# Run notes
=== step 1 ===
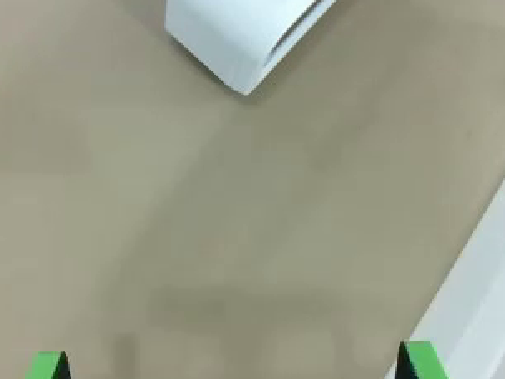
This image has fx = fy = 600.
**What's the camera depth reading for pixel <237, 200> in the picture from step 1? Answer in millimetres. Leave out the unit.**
272

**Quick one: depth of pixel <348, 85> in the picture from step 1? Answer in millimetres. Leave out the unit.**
291

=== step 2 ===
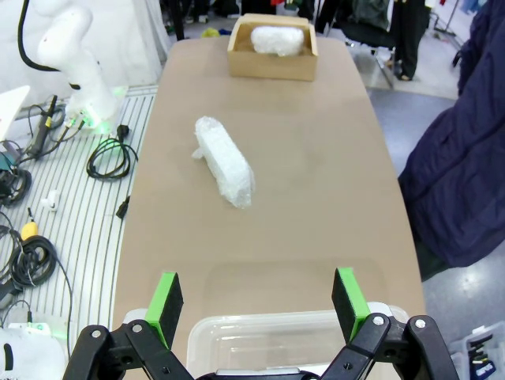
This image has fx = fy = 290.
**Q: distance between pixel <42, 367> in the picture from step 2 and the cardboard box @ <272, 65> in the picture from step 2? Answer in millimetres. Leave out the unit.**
958

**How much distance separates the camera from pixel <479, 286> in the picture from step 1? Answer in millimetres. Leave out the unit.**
238

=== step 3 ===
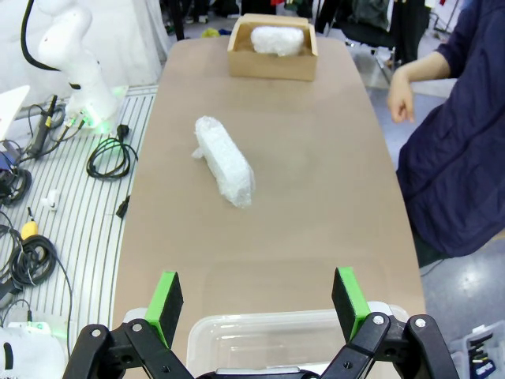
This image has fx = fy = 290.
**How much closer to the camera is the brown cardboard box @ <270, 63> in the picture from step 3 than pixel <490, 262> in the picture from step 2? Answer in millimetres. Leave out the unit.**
663

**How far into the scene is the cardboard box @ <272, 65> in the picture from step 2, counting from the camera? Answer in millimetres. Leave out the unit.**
730

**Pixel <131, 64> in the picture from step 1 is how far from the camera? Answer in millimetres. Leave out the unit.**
272

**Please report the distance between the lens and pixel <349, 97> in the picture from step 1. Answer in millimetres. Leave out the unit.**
290

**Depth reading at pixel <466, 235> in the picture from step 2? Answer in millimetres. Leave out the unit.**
509

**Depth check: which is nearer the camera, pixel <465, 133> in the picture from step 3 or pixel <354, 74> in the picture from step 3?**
pixel <465, 133> in the picture from step 3

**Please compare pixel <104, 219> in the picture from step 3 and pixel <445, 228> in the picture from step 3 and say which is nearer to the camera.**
pixel <445, 228> in the picture from step 3

